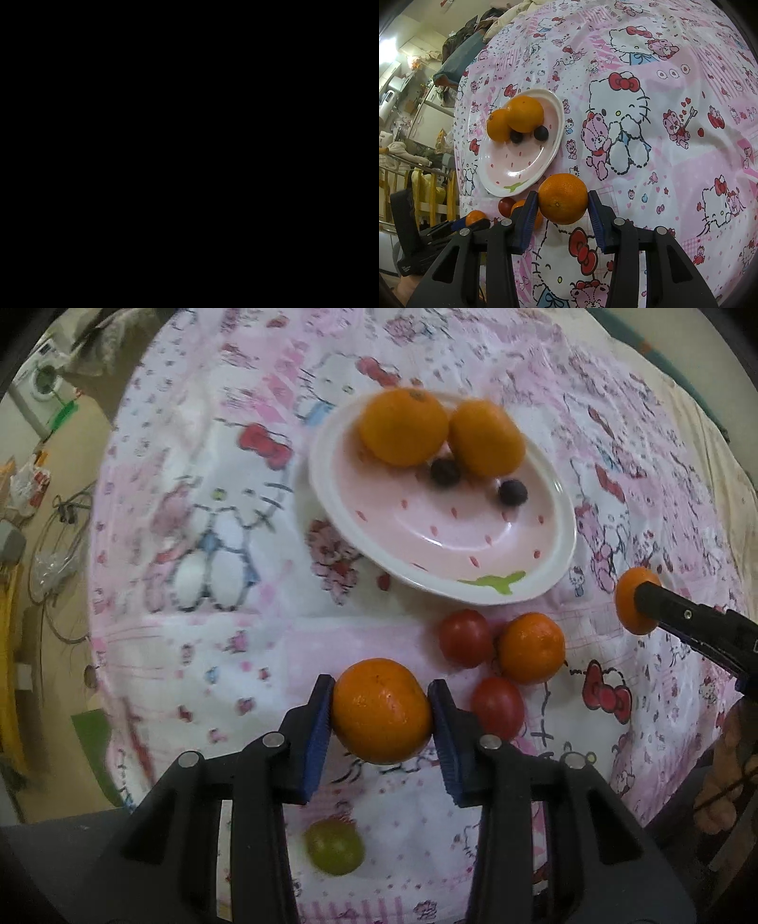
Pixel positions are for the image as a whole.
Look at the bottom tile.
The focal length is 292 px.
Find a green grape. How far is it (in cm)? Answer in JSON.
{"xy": [333, 846], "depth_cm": 10.4}
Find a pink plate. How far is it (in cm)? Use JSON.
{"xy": [474, 588], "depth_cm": 15.8}
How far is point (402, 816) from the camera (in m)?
0.131
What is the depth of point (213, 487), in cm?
14.3
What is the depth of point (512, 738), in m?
0.144
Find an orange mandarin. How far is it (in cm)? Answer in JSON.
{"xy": [382, 710], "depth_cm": 9.4}
